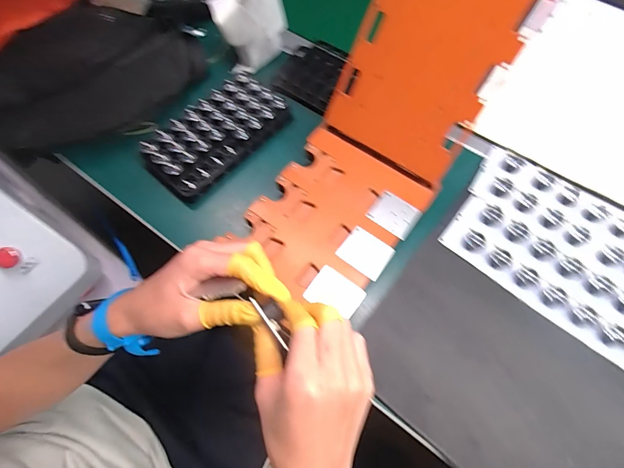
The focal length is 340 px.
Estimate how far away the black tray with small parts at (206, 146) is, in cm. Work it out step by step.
Opposite edges: (158, 180), (267, 87)
Physical size ≈ 19.4 cm
Apparent size = sqrt((267 - 158)^2 + (180 - 87)^2) = 143 px
Depth = focal length * physical size / apparent size = 340 * 19.4 / 143 = 46.1 cm
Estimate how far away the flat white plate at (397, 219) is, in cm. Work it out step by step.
Opposite edges: (374, 202), (413, 227)
Physical size ≈ 5.4 cm
Apparent size = sqrt((413 - 374)^2 + (227 - 202)^2) = 46 px
Depth = focal length * physical size / apparent size = 340 * 5.4 / 46 = 39.9 cm
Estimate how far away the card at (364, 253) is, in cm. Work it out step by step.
Opposite edges: (346, 237), (386, 266)
Physical size ≈ 5.5 cm
Apparent size = sqrt((386 - 346)^2 + (266 - 237)^2) = 49 px
Depth = focal length * physical size / apparent size = 340 * 5.5 / 49 = 38.2 cm
